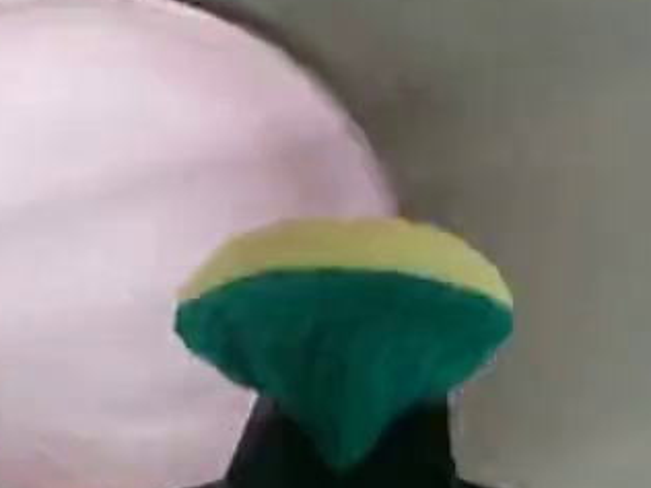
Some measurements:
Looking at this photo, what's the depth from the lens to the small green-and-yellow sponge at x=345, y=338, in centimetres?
13.3
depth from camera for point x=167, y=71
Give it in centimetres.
26.3
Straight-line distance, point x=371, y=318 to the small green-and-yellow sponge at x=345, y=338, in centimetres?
0.6
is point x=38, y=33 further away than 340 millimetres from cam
no
